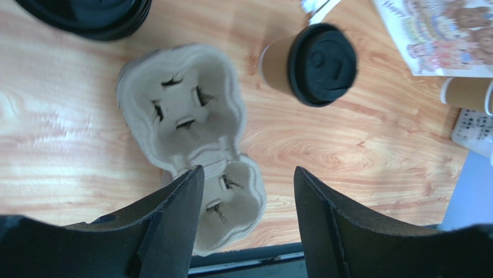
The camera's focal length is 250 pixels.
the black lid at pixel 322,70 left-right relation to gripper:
right
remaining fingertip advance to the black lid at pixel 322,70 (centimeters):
14.1
